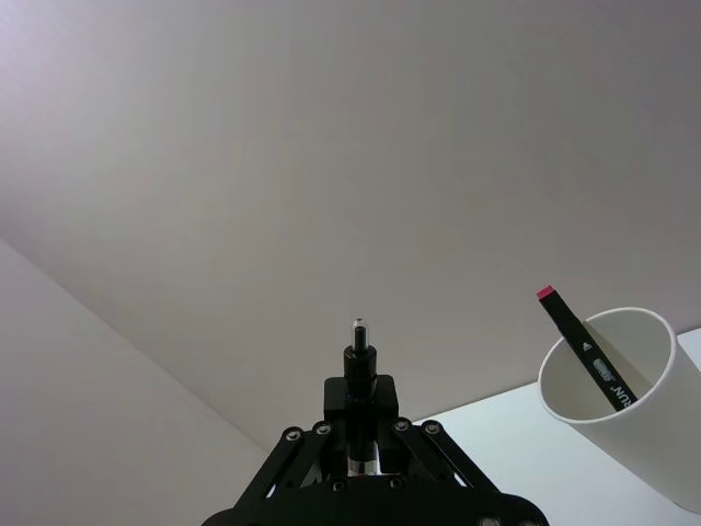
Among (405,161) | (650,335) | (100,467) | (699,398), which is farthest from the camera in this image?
(100,467)

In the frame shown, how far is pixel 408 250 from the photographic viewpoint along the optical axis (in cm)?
43.6

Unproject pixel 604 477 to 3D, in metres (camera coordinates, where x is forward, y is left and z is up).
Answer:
(0.340, -0.203, -0.170)

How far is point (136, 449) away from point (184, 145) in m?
0.494

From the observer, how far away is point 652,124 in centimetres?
29.3

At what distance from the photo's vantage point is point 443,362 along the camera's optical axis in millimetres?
516

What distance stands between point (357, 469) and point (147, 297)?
602 millimetres

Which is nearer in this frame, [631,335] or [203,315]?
[631,335]

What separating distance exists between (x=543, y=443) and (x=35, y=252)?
0.800 meters

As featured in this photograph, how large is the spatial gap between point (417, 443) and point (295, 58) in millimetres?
322

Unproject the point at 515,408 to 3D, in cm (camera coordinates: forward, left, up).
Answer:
(46.9, -18.2, -15.8)

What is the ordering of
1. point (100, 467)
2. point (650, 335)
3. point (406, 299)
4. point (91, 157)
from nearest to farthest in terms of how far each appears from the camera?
1. point (650, 335)
2. point (406, 299)
3. point (91, 157)
4. point (100, 467)

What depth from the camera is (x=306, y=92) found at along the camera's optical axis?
1.219 ft

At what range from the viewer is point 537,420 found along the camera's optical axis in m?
0.433

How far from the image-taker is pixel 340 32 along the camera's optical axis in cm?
33.1

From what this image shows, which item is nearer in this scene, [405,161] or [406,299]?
[405,161]

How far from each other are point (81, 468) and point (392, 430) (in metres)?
0.660

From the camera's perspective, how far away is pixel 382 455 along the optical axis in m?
0.145

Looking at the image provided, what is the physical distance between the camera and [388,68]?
0.335m

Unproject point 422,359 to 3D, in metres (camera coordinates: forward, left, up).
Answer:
(0.526, -0.090, -0.118)

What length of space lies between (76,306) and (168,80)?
0.469 metres

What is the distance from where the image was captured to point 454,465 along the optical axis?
126 millimetres

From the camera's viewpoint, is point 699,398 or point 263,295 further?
point 263,295
